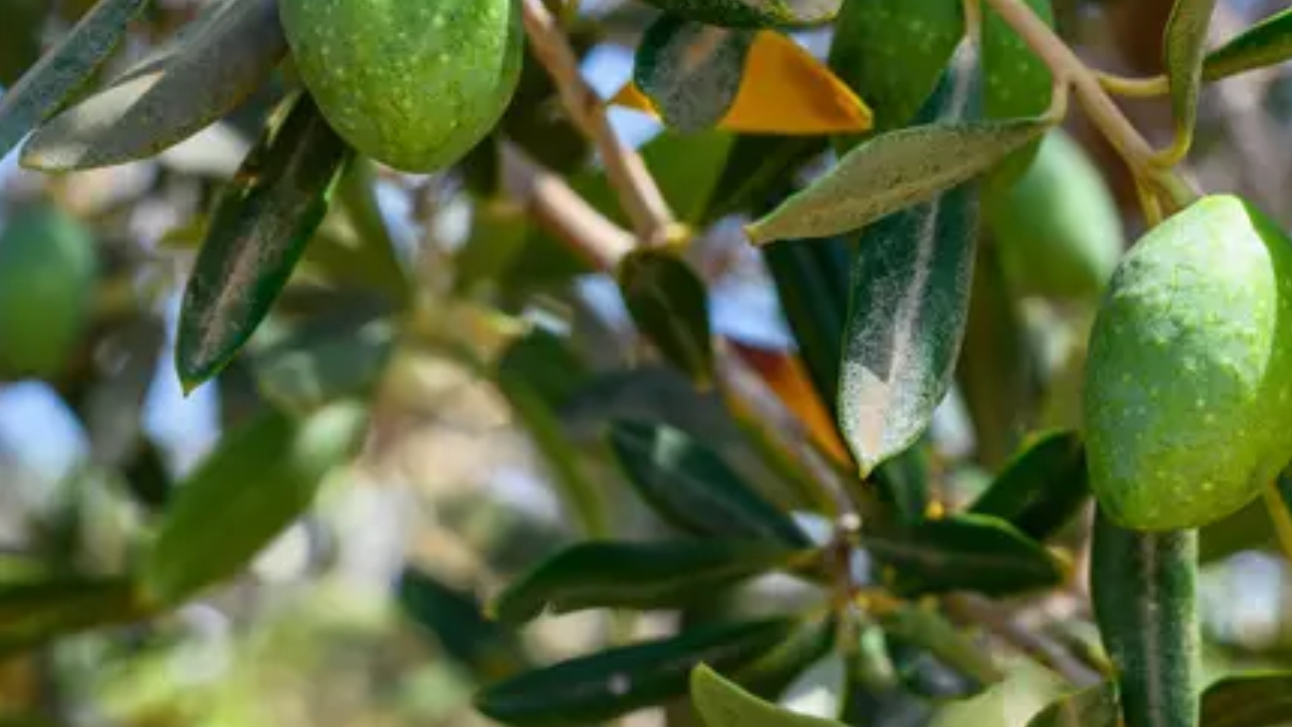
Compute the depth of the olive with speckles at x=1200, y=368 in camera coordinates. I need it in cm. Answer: 22.6 centimetres
